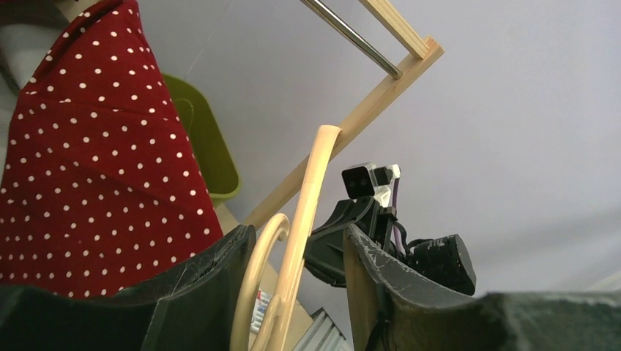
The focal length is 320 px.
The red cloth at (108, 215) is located 12.9 centimetres from the end effector's fingertips.
